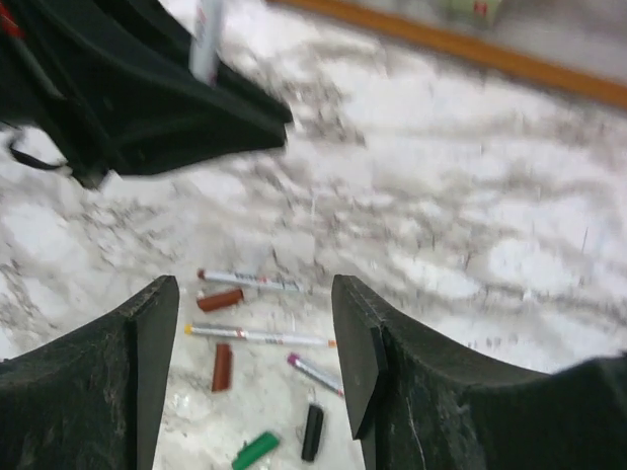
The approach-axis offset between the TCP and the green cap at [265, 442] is 12 mm.
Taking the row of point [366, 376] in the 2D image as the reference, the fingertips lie above it.
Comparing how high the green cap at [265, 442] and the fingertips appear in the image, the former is lower.
